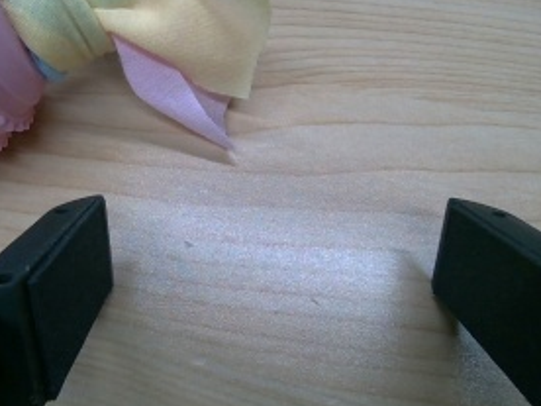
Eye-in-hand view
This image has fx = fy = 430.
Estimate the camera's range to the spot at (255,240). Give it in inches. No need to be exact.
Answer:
4 in.
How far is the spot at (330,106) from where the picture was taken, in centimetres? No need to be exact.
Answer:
13 cm.
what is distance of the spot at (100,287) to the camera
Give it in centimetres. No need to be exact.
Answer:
9 cm.
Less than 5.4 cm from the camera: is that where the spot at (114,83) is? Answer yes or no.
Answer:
No.
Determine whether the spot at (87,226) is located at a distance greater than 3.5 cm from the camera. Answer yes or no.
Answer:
Yes.
